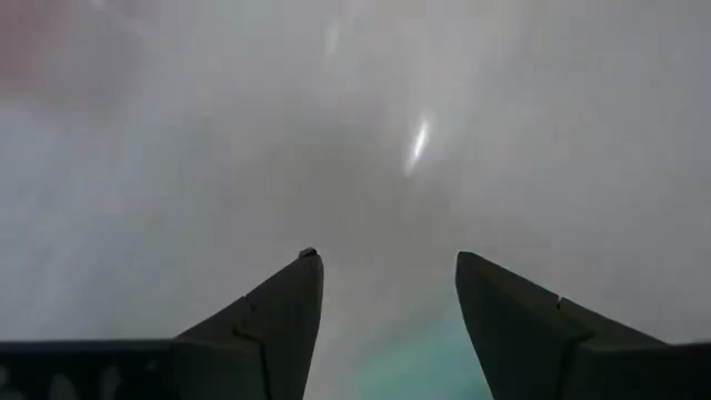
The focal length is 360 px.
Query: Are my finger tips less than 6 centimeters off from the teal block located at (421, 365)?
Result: No.
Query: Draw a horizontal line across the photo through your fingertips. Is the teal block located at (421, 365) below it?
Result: Yes.
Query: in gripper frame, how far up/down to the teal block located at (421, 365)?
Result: Down: 8.4 centimeters.
